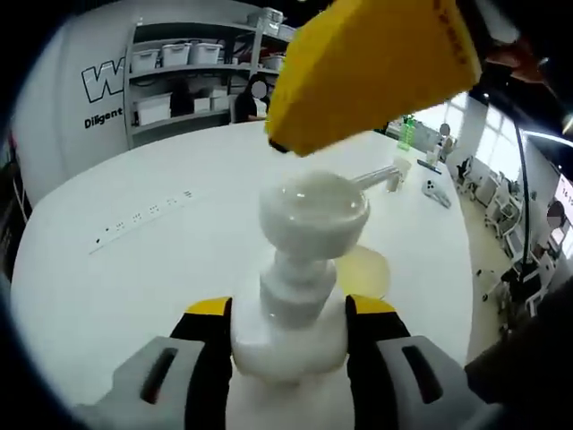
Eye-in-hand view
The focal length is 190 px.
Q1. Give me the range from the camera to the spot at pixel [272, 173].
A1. 49.5 cm

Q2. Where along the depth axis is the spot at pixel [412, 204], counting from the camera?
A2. 46.4 cm

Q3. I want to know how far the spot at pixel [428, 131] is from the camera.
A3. 276.0 cm

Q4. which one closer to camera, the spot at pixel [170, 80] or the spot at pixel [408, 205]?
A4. the spot at pixel [408, 205]

